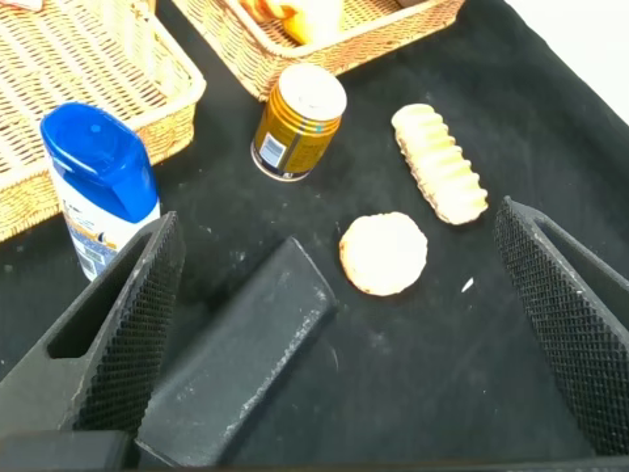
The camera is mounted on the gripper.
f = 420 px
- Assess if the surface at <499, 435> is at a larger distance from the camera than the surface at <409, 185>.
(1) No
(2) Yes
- 1
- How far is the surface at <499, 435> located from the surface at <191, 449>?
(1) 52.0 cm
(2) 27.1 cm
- 2
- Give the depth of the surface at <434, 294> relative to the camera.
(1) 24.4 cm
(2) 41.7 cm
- 2
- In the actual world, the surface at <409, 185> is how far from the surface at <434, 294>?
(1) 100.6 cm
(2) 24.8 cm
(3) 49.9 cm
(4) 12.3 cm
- 4
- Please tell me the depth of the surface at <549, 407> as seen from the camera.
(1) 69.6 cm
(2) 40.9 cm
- 2
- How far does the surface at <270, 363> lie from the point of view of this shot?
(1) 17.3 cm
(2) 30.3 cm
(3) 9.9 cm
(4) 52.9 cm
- 2
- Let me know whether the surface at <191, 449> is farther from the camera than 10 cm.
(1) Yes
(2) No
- 1
